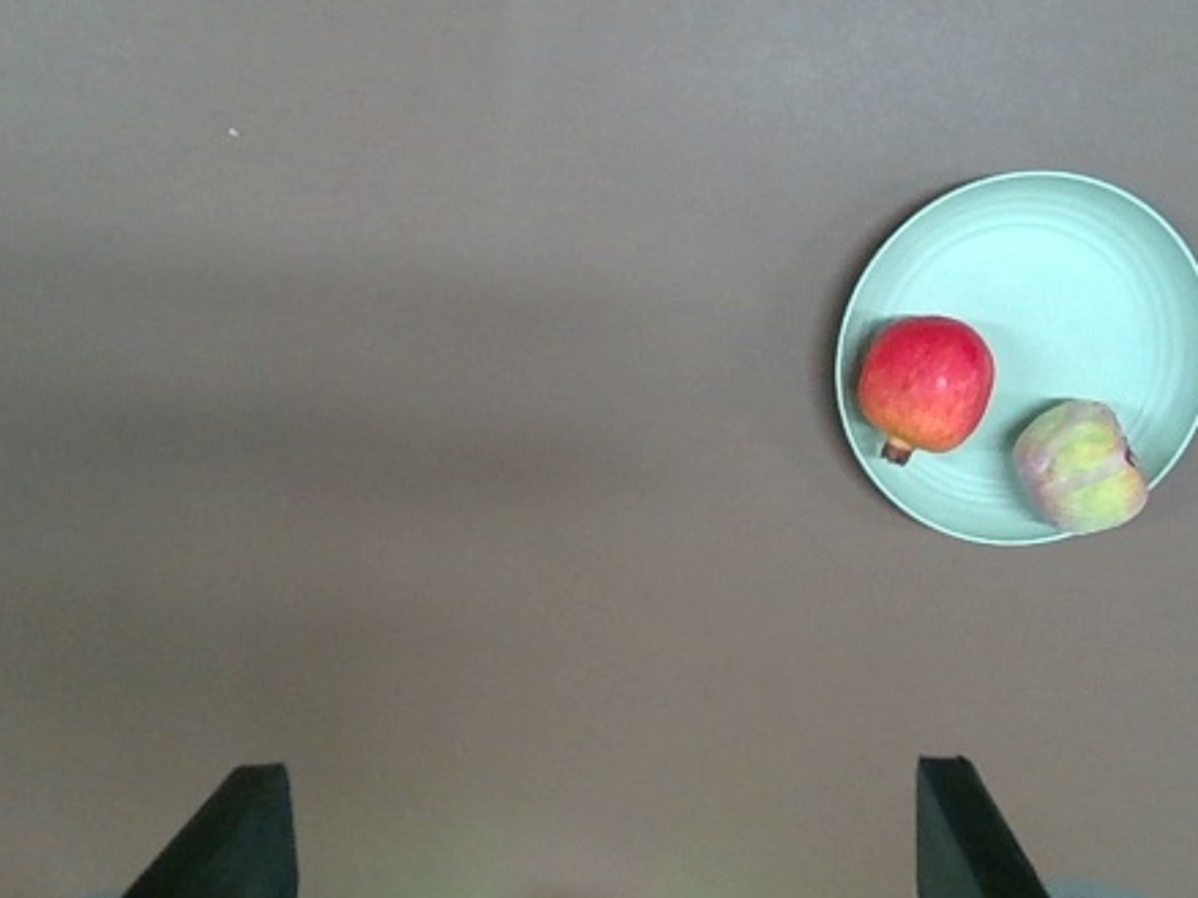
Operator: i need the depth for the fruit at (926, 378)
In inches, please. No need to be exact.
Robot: Depth: 22in.
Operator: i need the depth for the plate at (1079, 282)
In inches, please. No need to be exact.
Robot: Depth: 25in.
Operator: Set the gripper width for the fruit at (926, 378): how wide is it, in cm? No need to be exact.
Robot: Probably around 7cm.
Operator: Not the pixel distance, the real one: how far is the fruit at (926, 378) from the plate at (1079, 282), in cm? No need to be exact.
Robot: roughly 13cm
